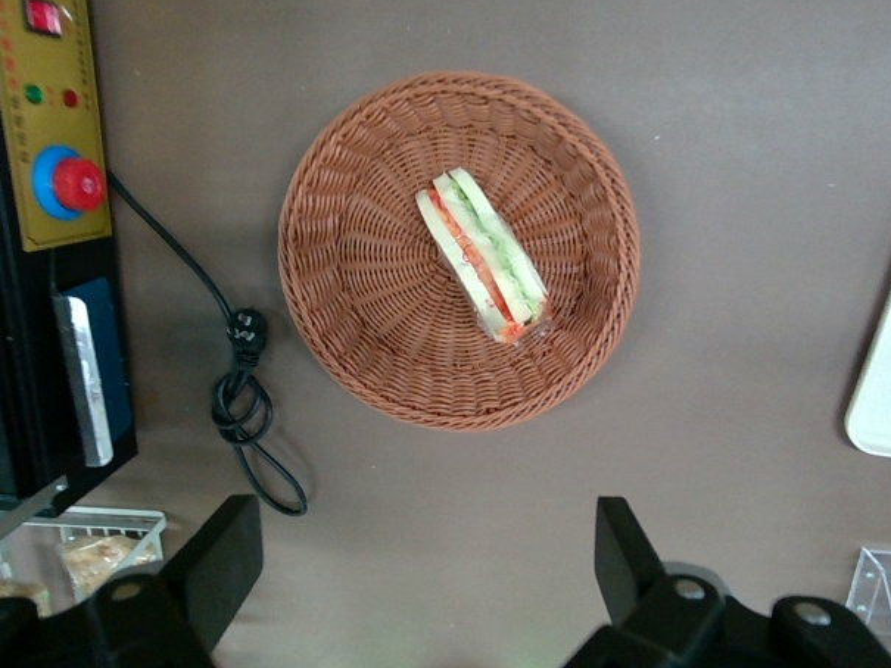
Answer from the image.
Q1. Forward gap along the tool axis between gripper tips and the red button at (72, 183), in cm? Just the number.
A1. 30.4

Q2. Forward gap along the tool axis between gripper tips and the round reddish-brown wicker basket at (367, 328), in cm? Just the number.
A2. 36.7

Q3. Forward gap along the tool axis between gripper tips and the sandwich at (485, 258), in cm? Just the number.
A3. 26.6

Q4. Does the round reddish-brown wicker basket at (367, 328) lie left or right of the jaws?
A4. left

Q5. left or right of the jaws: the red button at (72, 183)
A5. left

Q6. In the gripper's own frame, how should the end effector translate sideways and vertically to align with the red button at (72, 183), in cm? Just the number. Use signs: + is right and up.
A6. [-30.0, 11.3]

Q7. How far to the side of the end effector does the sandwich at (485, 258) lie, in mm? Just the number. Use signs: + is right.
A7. 21

